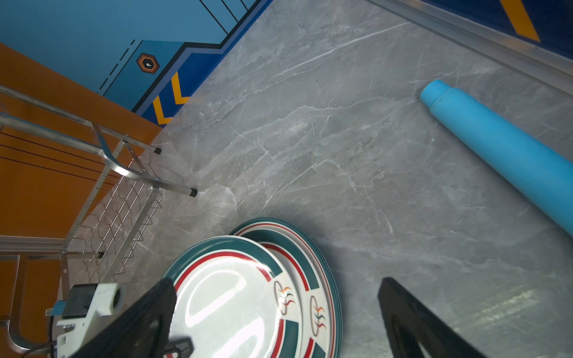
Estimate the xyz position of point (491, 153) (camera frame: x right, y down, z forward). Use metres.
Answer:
(0.188, -0.017, 0.178)

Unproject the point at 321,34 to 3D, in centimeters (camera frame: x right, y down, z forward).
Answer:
(7.7, -23.7, 36.7)

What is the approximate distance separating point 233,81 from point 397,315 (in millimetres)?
493

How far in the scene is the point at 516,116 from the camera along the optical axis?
0.637 feet

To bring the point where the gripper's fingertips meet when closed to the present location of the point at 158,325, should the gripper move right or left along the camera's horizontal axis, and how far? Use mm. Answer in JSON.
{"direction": "left", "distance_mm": 47}

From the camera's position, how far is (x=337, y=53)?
33.6 cm

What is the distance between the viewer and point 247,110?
0.41m

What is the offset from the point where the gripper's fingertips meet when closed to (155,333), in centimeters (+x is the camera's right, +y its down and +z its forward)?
(-4.8, 0.9, -1.5)

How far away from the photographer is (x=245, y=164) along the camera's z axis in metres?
0.37

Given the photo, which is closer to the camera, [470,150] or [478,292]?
[478,292]

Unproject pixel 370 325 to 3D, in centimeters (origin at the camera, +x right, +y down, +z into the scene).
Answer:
(9.4, 14.6, 20.7)

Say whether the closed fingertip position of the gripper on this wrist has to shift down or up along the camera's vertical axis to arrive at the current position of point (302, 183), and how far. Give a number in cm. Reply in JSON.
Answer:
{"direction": "up", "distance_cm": 3.7}

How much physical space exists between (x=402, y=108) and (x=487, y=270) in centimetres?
17.7

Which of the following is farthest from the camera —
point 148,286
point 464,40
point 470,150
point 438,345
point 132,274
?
point 132,274

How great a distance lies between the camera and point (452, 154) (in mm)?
213

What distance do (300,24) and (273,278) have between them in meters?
0.43

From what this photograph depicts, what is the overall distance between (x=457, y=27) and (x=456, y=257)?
0.26m

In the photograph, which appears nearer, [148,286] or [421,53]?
[421,53]

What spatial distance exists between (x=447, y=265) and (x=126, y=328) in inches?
9.72

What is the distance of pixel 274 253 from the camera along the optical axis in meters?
0.25

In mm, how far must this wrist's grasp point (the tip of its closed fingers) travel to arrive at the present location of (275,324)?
174

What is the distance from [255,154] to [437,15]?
0.32 m

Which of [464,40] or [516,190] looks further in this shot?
[464,40]

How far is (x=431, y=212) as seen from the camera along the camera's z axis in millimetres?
209

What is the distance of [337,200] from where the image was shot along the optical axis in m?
0.26

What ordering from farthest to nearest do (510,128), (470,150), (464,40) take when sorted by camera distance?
(464,40)
(470,150)
(510,128)

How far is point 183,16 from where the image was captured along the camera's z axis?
462 mm
